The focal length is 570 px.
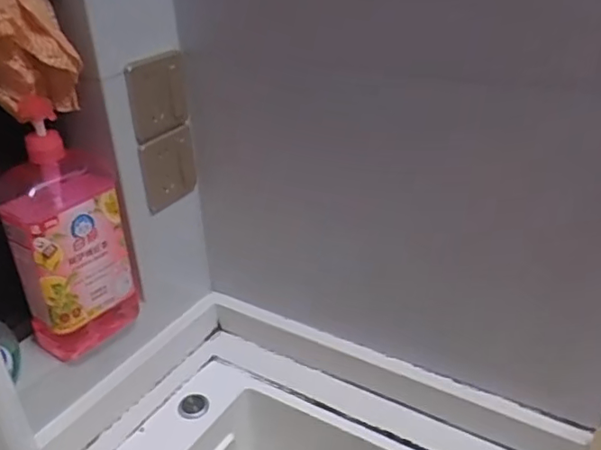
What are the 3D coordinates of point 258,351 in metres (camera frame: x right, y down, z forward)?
(-0.060, 0.179, 0.805)

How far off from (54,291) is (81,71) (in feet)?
0.749

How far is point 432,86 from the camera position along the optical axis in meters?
0.532

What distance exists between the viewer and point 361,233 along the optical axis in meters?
0.825

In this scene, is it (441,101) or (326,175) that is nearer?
(441,101)

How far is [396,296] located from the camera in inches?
36.56

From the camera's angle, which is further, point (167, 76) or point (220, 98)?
point (220, 98)

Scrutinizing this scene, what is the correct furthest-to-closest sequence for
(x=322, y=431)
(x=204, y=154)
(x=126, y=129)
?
1. (x=204, y=154)
2. (x=322, y=431)
3. (x=126, y=129)

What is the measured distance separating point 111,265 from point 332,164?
298mm

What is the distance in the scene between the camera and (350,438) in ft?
2.234

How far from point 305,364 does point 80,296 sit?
31.6cm

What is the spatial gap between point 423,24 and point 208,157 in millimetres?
452

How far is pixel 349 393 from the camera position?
742 mm

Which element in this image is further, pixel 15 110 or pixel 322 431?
pixel 322 431

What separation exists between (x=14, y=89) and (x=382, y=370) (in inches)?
20.30

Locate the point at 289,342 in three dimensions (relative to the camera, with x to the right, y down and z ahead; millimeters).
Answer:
(-15, 159, 773)

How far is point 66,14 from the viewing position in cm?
56.3

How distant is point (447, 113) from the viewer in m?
0.596

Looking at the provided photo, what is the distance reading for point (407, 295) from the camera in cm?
92.7

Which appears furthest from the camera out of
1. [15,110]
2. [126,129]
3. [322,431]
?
[322,431]

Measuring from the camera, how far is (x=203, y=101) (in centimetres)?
72.3

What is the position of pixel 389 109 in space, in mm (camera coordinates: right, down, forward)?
(87, -113, 567)

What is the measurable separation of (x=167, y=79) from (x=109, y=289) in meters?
0.250
